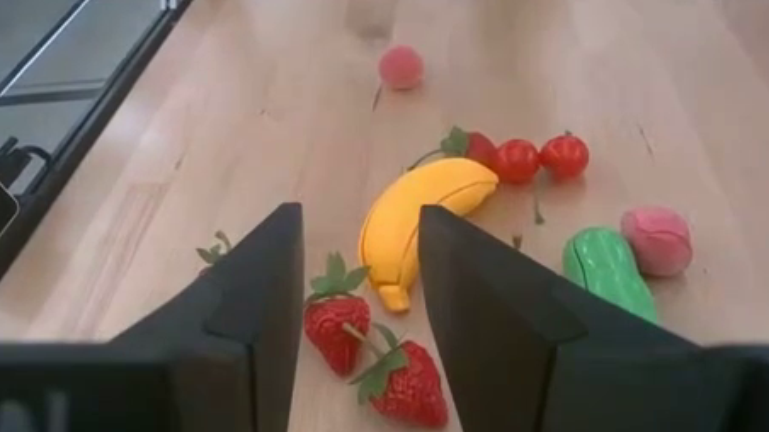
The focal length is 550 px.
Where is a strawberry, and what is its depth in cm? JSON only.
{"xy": [397, 383], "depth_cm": 23.2}
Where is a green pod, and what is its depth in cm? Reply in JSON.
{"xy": [598, 255], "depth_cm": 25.0}
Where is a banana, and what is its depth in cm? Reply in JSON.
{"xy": [450, 182], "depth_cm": 30.0}
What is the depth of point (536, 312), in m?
0.065
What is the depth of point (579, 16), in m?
0.432
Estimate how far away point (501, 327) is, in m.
0.073
